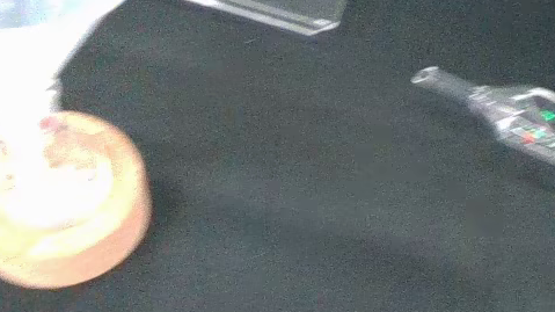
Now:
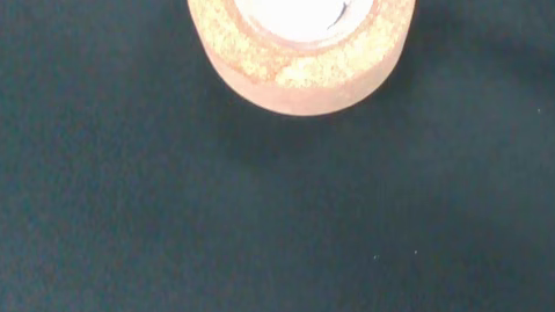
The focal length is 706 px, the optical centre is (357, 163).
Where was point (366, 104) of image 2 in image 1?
[118, 271]
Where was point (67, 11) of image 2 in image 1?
out of view
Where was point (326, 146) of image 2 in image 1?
[83, 309]
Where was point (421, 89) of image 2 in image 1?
[163, 253]
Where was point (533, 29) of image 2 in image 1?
[251, 198]
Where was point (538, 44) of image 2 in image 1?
[255, 208]
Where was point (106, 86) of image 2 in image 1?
out of view
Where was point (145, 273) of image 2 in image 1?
out of view
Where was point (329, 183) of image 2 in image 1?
out of view
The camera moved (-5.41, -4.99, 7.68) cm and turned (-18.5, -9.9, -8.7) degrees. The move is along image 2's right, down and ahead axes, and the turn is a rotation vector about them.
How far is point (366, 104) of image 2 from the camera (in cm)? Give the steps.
In image 1: (118, 271)
Lens distortion: small
Corrected for the turn = (118, 271) rotated by (18.5, 9.9, 8.7) degrees = (251, 14)
Parallax in x = 251 - 366 = -115 px
Pixels from centre = 251 - 357 = -106 px
Depth = (focal length * move right - pixels from centre * move ahead) / parallax = (706 * (-5.41) - (-106) * 7.68) / (-115) = (-3819.46 - (-814.08)) / (-115) = -3005.38 / (-115) = 26.1 cm
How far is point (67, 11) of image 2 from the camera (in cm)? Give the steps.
In image 1: out of view, so can't triangulate
Depth by eye ≈ 26.3 cm
